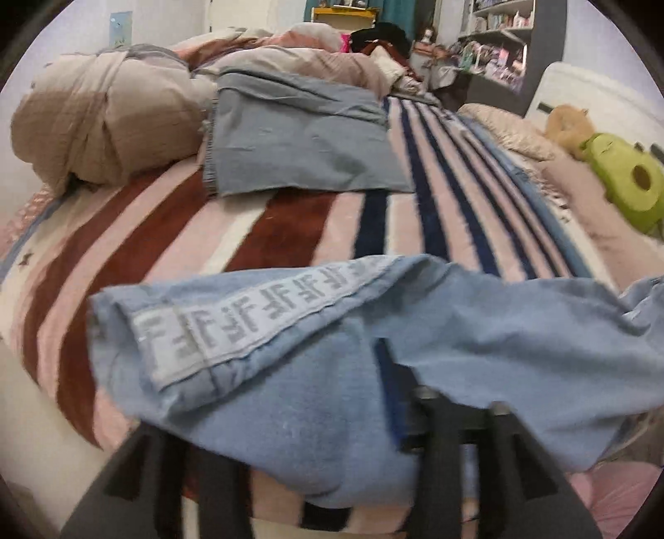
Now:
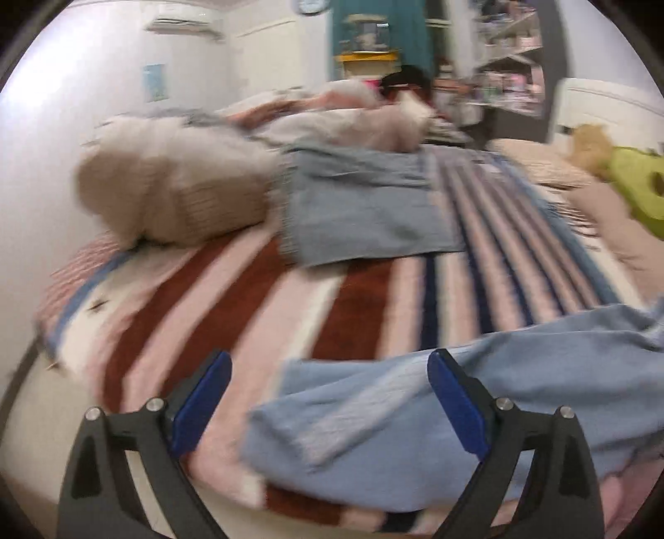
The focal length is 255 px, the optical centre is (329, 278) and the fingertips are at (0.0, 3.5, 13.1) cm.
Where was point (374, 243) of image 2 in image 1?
[307, 172]
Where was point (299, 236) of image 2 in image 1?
[218, 160]
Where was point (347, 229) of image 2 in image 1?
[277, 155]
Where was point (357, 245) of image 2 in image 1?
[286, 173]
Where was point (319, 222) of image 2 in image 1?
[244, 146]
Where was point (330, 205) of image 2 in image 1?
[260, 129]
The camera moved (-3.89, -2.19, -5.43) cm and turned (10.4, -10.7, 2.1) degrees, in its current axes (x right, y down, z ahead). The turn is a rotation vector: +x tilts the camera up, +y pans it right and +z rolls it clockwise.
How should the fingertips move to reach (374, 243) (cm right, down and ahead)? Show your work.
Same point in image 1: (307, 172)
Lens distortion: too large to triangulate
Depth ≈ 35.6 cm
Right of the camera ≈ 6.4 cm
Down from the camera ≈ -5.0 cm
Offset = (right, down, depth) - fingertips = (6.4, -5.0, 35.6) - (0.0, 3.5, 13.1) = (6.4, -8.5, 22.5) cm
If I closed now, would that point be between the fingertips? no
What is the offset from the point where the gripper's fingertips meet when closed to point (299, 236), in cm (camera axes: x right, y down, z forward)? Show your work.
Same point in image 1: (218, 160)
Lens distortion: too large to triangulate
Depth ≈ 33.6 cm
Right of the camera ≈ -4.1 cm
Down from the camera ≈ -5.6 cm
Offset = (right, down, depth) - fingertips = (-4.1, -5.6, 33.6) - (0.0, 3.5, 13.1) = (-4.1, -9.1, 20.5) cm
If I closed now, would that point be between the fingertips? no
